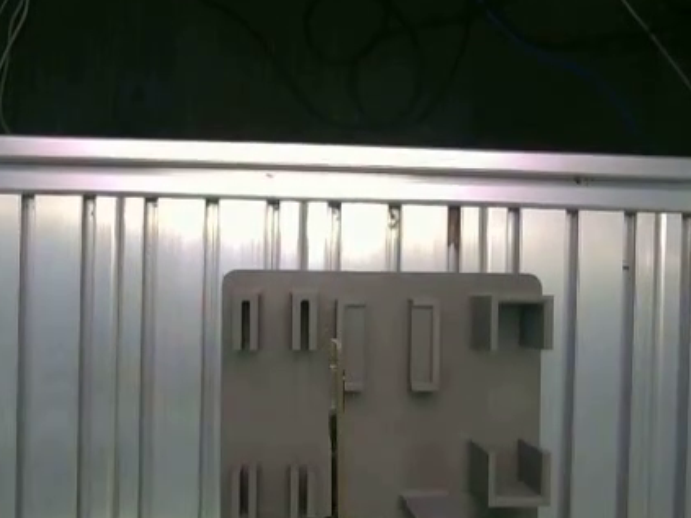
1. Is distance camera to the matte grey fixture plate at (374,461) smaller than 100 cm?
yes
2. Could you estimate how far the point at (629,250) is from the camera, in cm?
44.8 cm
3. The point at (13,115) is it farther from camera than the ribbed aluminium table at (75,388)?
yes
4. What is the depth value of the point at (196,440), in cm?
40.9 cm
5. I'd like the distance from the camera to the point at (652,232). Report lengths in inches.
17.7 in
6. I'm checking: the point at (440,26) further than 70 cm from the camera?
yes
